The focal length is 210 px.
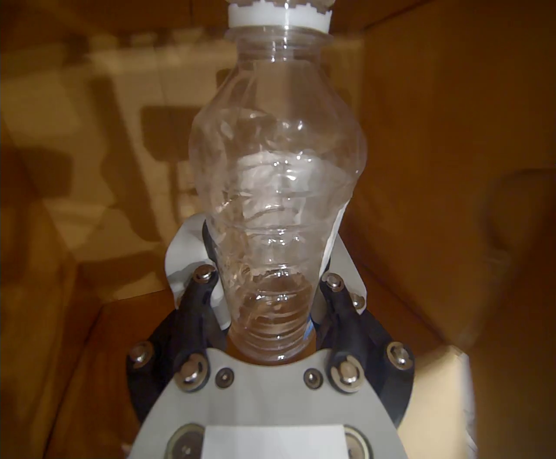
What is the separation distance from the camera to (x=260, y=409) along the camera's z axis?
0.167 ft

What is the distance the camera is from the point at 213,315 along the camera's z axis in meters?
0.089

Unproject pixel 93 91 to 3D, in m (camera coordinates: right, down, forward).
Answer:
(-0.133, -0.105, 0.143)

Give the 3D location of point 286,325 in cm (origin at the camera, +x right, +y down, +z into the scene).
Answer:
(0.8, 4.9, 10.6)

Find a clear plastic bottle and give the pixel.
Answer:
[278,165]

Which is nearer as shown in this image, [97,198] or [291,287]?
[291,287]

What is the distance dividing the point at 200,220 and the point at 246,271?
4.5 cm

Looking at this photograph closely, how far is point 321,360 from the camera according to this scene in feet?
0.201

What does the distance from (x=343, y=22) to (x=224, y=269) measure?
8.75 inches

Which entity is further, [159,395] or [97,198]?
[97,198]

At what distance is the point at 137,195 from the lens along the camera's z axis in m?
0.185

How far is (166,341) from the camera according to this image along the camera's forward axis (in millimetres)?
74

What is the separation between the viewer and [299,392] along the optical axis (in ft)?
0.179

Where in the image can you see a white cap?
(278, 14)

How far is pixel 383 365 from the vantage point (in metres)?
0.067

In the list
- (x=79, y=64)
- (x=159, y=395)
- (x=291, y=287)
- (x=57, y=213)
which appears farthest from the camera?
(x=57, y=213)

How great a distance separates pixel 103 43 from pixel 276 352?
0.237 meters

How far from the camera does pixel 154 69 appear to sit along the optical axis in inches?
5.93

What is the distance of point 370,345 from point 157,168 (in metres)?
0.202
